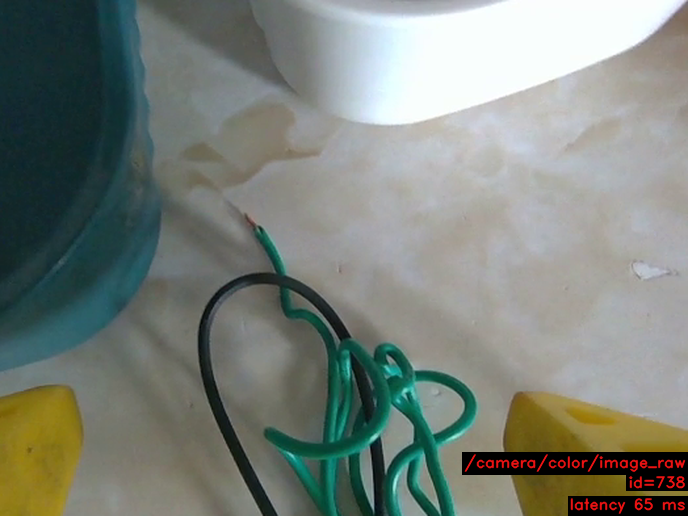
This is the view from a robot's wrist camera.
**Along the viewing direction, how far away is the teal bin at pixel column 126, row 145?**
The camera is 4.0 inches from the teal bin at pixel column 126, row 145.

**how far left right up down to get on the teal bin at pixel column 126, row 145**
About 1.3 inches to the left and 1.7 inches up.

